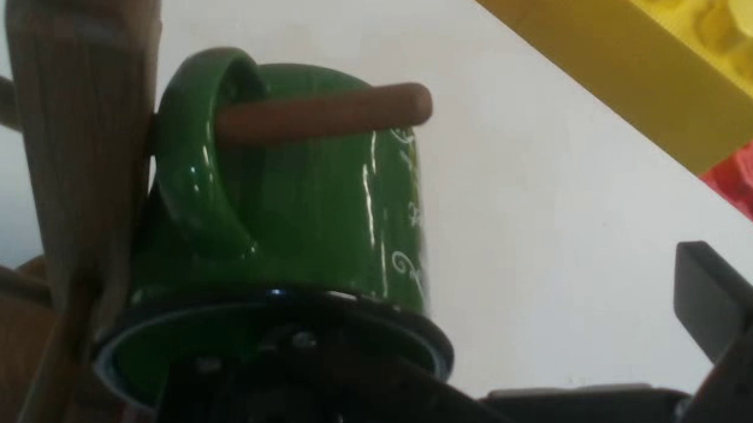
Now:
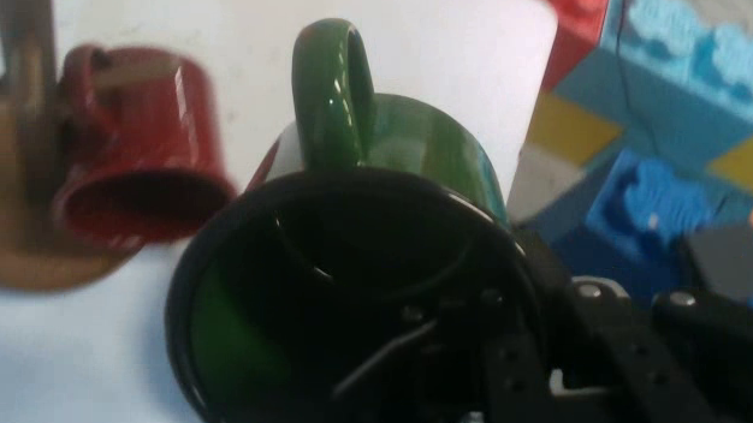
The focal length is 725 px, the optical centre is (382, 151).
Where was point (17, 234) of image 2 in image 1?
out of view
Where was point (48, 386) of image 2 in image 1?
out of view
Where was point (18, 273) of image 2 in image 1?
out of view
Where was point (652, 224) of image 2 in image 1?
out of view
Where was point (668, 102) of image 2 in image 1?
out of view
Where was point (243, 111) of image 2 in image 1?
hidden
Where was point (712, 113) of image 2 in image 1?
out of view
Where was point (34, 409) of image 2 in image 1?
out of view
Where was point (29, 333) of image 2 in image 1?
out of view
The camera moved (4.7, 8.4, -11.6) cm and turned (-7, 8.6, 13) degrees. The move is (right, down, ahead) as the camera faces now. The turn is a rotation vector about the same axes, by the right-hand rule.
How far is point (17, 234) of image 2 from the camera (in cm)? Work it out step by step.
In image 1: out of view, so can't triangulate
Estimated depth ≈ 45.5 cm
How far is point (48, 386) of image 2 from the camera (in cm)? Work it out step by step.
In image 1: out of view, so can't triangulate
Estimated depth ≈ 43.7 cm
